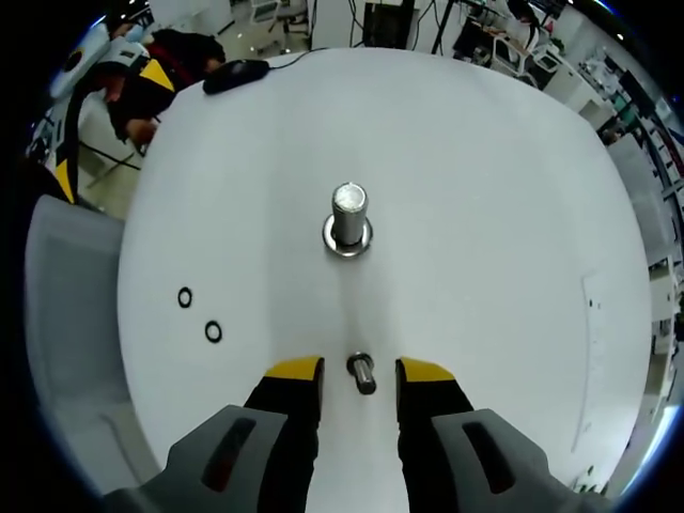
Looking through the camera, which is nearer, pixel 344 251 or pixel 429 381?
pixel 429 381

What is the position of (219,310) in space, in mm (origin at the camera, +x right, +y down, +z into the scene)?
(-104, 39, 158)

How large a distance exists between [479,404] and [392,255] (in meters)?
0.153

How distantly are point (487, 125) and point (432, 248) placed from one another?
0.212 metres

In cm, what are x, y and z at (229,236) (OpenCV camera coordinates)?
(-10.2, -2.1, 17.3)

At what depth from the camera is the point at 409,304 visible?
0.541 feet

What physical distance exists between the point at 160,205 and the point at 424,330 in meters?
0.289

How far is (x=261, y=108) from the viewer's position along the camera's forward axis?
213mm

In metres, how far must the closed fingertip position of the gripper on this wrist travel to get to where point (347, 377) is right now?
0.034

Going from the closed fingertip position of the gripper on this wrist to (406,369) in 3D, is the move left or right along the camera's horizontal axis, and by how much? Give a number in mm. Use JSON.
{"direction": "right", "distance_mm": 21}

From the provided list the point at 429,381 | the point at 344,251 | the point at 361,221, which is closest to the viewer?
the point at 429,381

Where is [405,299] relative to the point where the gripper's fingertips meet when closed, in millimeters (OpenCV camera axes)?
(38, -33, 40)

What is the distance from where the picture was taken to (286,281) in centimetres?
16.6

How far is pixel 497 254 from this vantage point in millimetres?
177

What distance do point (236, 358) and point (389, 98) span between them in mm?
313

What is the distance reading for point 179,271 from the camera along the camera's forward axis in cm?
16.4

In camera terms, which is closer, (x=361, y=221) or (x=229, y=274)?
(x=361, y=221)

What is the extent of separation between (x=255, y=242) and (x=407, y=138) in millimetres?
178

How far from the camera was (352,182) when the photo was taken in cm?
18.8

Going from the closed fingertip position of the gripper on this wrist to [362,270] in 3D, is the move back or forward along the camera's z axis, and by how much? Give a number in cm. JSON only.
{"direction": "forward", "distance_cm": 4.4}

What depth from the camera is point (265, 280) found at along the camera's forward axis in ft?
0.544

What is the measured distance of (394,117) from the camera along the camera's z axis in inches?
8.36

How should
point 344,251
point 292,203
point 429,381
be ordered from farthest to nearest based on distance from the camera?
point 292,203
point 344,251
point 429,381

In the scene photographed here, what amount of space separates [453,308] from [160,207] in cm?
30.5

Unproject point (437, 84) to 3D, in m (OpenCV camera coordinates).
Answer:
(0.127, -0.256, 0.237)

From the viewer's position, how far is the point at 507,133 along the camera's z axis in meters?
0.222
